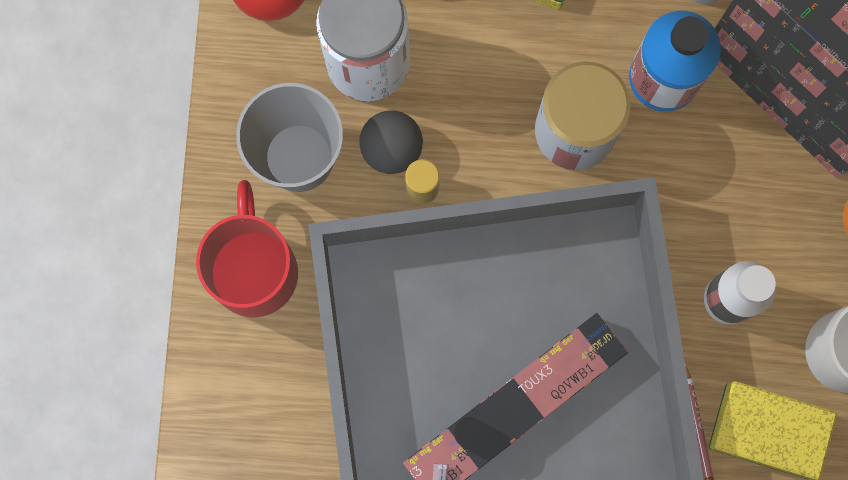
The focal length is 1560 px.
The box at (524, 400) is at a depth of 1.35 m.
The pen at (699, 431) is at a depth of 1.38 m.
The surface at (674, 289) is at a depth of 1.40 m.
The jar at (365, 46) is at a depth of 1.28 m.
